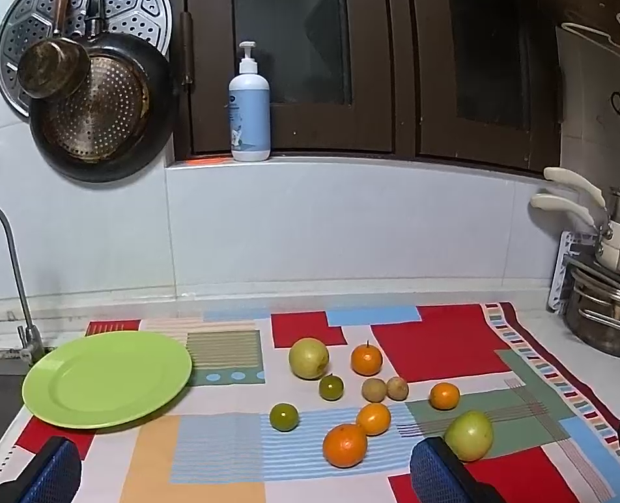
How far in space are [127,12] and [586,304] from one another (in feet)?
2.851

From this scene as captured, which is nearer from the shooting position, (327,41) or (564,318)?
(327,41)

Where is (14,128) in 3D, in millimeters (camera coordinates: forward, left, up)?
(485, 445, 221)

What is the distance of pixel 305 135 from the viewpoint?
25.57 inches

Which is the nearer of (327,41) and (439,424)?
(439,424)

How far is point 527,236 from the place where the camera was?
69.4 cm

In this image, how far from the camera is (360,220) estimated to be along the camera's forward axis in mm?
632

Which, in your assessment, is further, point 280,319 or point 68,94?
point 280,319

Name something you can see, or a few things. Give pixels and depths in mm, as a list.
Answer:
- bigger green apple (469, 435): 329 mm
- empty green plate (107, 378): 436 mm
- yellow-green apple (309, 359): 460 mm
- soap bottle (248, 105): 559 mm

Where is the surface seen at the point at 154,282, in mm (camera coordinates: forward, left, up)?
(598, 245, -44)

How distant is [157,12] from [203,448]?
1.907ft

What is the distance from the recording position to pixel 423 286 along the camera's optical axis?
2.202ft

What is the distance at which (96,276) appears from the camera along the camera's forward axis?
22.75 inches

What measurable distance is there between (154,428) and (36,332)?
0.288 metres

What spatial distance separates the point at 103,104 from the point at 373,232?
1.463ft

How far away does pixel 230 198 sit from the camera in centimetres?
58.6

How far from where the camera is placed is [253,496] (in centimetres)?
28.9

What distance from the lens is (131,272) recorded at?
1.931 feet
